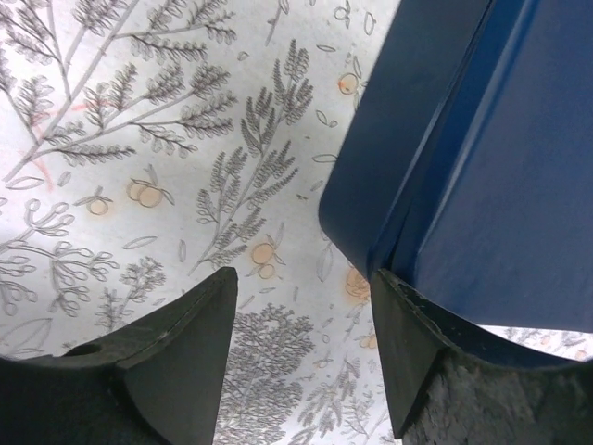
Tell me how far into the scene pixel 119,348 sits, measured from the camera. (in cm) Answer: about 7.5 cm
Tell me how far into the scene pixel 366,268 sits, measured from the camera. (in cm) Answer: about 15.2 cm
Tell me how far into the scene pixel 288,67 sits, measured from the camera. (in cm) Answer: about 16.6 cm
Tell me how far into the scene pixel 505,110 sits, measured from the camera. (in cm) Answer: about 13.1 cm
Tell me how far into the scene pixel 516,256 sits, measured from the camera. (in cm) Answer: about 16.1 cm
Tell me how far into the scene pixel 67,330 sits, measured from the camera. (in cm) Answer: about 18.0 cm
